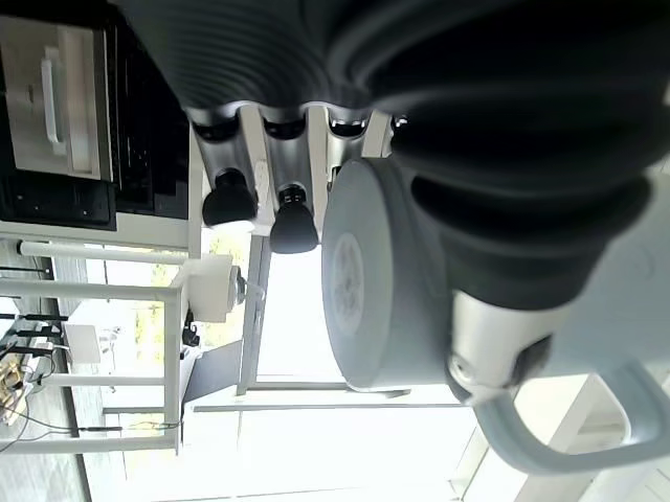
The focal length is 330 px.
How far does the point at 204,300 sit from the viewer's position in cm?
119.6

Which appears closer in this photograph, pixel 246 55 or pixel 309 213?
pixel 246 55

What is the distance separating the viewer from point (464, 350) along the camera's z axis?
0.078 m

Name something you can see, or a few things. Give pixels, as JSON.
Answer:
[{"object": "handle", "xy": [565, 460]}]

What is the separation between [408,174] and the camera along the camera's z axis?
79 millimetres

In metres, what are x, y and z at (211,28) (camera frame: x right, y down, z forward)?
(-0.024, -0.045, 0.060)

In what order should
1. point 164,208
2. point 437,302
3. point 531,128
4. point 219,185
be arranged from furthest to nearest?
point 164,208 > point 219,185 > point 437,302 > point 531,128

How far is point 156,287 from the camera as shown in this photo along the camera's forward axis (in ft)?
3.400

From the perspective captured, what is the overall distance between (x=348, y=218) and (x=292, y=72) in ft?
0.142

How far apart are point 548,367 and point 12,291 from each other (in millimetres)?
1313

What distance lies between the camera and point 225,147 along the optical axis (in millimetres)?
115

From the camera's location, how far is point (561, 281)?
0.059m

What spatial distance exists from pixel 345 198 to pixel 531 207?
0.199 ft

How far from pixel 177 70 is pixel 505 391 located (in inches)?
4.29

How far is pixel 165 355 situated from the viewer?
109.1 centimetres

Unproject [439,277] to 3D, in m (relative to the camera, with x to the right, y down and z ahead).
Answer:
(0.023, 0.001, 0.078)

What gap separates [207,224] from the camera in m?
0.131

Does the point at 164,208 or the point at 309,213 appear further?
the point at 164,208
